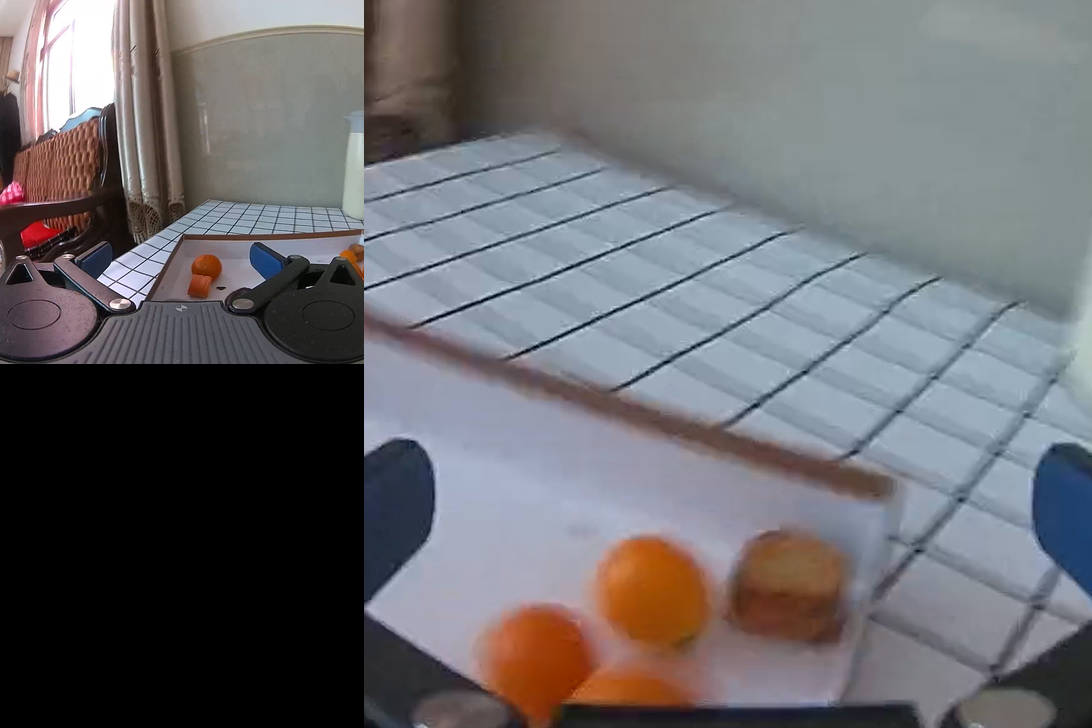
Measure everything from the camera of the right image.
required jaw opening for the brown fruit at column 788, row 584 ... 35 millimetres
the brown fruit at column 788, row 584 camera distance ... 252 millimetres
